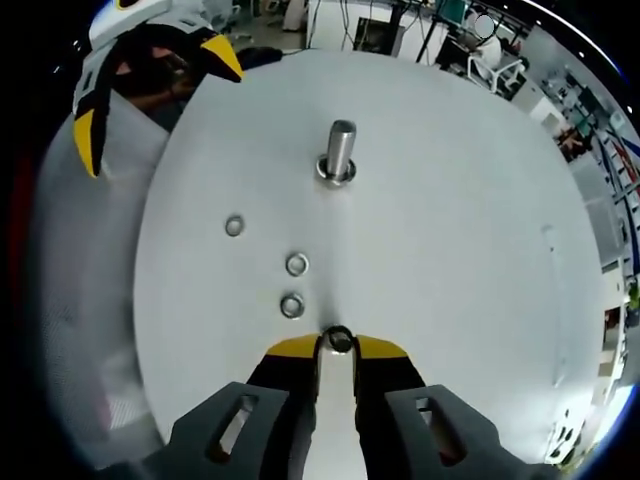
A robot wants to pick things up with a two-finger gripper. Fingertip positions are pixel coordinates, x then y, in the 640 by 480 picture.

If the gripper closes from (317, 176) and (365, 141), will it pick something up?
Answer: Yes

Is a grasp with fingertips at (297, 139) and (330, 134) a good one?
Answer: No

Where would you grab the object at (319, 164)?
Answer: [[314, 142], [363, 169]]

